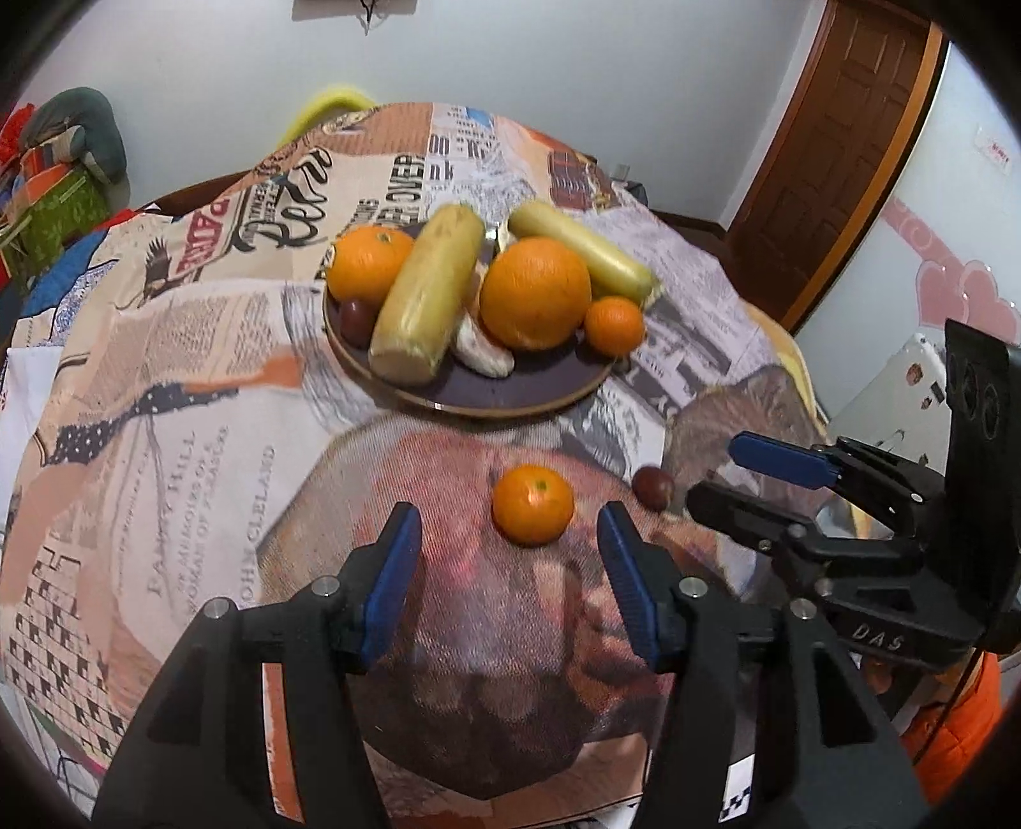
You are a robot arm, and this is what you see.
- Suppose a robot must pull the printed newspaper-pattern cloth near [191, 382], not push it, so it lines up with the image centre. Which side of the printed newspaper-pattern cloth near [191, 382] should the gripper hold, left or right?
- right
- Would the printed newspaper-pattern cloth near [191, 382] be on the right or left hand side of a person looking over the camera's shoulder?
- left
